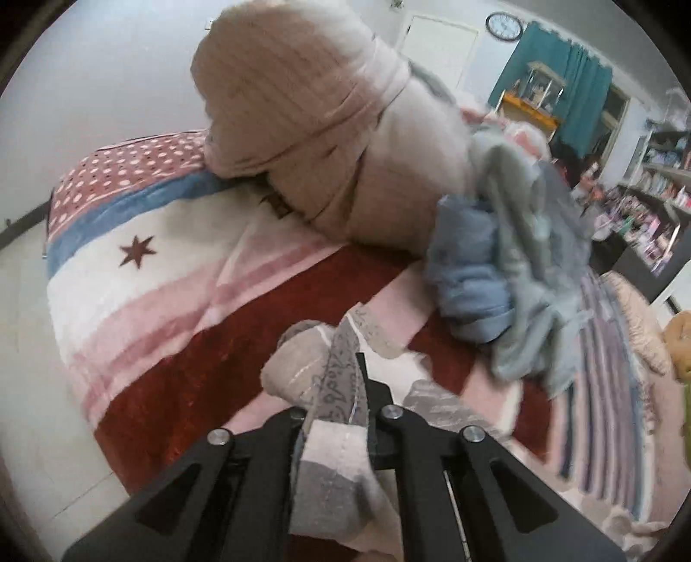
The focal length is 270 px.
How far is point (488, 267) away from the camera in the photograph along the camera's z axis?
0.770 ft

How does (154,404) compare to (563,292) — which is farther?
(563,292)

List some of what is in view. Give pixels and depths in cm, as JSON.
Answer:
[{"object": "pink-and-grey patterned pants", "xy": [333, 467], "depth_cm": 6.9}]

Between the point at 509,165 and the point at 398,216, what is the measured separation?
13.9 centimetres

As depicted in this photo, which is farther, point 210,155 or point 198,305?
point 210,155

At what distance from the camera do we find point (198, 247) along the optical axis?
9.54 inches

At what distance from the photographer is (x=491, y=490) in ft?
0.146

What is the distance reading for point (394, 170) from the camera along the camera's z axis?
248 mm

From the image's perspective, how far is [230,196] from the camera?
0.320 m

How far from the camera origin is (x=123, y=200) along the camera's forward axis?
249 mm

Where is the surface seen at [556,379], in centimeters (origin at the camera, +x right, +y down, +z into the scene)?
(26.6, 11.1, 23.7)

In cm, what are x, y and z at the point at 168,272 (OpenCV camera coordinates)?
(-16.3, -1.7, 20.9)

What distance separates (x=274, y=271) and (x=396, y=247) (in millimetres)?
162

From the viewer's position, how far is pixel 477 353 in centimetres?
25.8

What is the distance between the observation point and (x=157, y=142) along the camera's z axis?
38.3 centimetres

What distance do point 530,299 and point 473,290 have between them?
0.066m

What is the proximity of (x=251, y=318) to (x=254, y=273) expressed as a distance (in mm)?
54

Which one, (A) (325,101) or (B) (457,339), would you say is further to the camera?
(B) (457,339)
